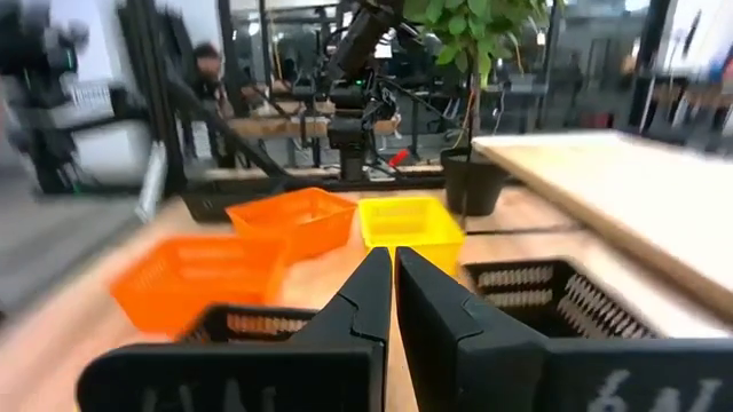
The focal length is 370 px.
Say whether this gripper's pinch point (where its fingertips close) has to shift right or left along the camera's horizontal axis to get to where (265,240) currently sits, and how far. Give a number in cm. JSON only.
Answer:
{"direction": "left", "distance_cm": 12.4}

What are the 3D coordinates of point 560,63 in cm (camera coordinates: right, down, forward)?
(196.9, -142.2, 373.3)

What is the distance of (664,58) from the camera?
327.5cm

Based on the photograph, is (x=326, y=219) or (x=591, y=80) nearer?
(x=326, y=219)

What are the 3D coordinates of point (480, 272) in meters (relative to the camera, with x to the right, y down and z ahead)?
(0.115, 0.066, 0.370)

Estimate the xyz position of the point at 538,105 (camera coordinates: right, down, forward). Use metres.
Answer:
(1.841, -1.050, 3.937)

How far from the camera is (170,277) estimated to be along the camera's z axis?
0.43 meters

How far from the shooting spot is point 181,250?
1.430 feet

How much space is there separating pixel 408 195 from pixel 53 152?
0.68 m

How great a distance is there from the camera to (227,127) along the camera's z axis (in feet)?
2.37

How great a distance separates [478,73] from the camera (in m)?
0.56

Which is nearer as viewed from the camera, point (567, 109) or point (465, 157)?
point (465, 157)

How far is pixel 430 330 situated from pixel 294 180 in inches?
27.63

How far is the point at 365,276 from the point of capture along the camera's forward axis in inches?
3.35

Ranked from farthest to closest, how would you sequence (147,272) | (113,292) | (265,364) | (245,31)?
(245,31)
(147,272)
(113,292)
(265,364)

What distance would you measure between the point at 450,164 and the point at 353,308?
56.5 centimetres

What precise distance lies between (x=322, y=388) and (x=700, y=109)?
4.17m

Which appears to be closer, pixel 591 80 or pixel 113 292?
pixel 113 292

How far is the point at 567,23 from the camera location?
11.818 feet

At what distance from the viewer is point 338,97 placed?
0.70 metres

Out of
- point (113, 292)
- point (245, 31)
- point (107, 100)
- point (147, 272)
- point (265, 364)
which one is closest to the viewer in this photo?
point (265, 364)

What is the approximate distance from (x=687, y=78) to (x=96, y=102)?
414.6 centimetres

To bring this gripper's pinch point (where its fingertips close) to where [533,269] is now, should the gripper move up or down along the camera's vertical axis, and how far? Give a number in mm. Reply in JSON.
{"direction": "down", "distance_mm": 45}

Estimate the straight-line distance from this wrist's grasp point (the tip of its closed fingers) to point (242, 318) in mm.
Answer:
247

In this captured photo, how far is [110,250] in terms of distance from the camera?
1.785 feet

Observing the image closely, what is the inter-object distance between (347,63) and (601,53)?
3.91 metres

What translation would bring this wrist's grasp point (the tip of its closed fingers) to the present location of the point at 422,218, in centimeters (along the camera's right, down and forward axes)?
(7.5, 0.0, 44.4)
